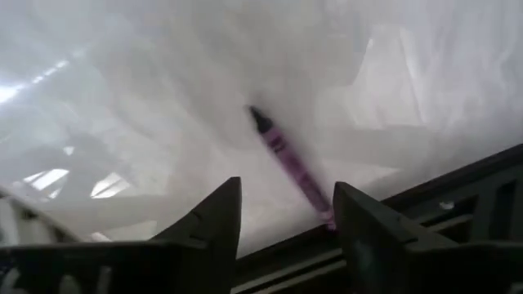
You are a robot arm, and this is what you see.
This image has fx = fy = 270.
the purple crayon @ [271, 134] vertical offset from gripper line, end-effector frame (inches) = 1 up
